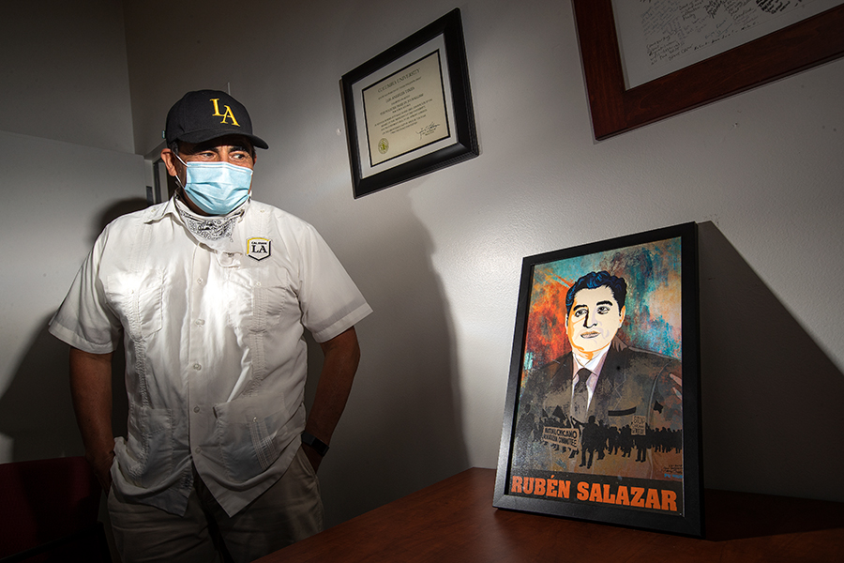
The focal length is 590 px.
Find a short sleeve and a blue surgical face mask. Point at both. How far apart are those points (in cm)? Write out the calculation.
Short sleeve: pixel (87, 310), depth ≈ 128.8 cm
Blue surgical face mask: pixel (217, 186), depth ≈ 127.7 cm
Gap across the image ≈ 39.6 cm
Depth gap = 128.8 - 127.7 = 1.1 cm
Total distance = sqrt(gap across the image^2 + depth gap^2) = sqrt(39.6^2 + 1.1^2) = 39.6 cm
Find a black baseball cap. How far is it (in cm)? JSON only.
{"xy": [208, 118], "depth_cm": 129.6}
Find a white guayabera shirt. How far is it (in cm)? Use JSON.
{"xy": [207, 345], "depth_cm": 122.5}
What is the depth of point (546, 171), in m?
1.173
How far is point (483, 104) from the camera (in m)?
1.274
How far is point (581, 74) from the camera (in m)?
1.123
